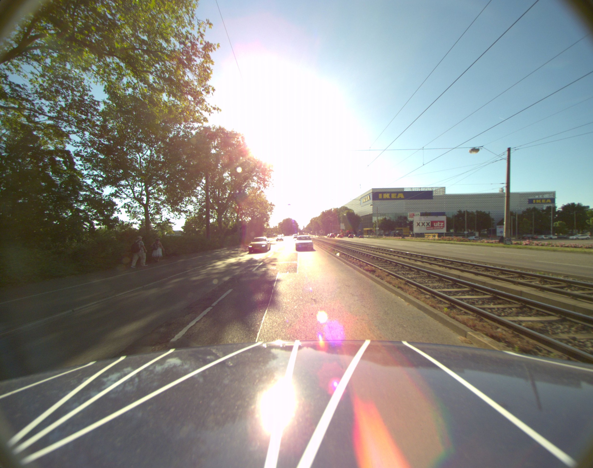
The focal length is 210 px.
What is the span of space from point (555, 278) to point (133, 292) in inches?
571

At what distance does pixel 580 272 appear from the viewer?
8.63 metres

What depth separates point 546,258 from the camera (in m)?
13.2

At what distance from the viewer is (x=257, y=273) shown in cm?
907

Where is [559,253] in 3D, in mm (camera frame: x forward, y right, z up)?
(16847, 21210, -1389)

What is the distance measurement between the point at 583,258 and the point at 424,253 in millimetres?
9159

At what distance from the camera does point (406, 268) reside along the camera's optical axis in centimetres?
959

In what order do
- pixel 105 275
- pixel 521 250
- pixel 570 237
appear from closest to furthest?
pixel 105 275 < pixel 521 250 < pixel 570 237

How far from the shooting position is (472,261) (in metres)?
11.1

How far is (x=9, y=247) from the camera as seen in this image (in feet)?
25.3

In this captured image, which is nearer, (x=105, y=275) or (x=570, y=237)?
(x=105, y=275)

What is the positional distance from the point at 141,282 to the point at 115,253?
4.36 metres

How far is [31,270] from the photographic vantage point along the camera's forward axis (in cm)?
722

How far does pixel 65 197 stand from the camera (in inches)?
337

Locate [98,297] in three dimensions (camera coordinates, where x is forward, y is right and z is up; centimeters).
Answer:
(611, -585, -180)

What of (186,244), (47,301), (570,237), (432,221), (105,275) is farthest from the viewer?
(570,237)

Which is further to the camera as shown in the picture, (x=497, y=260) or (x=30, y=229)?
(x=497, y=260)

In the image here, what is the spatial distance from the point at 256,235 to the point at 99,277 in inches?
1954

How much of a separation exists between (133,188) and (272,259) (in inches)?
434

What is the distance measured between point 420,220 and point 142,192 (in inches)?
2250

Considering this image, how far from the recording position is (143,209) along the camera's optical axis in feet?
52.2

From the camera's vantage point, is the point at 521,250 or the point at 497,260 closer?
the point at 497,260

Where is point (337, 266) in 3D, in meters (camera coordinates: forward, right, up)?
(10.24, 1.97, -1.46)
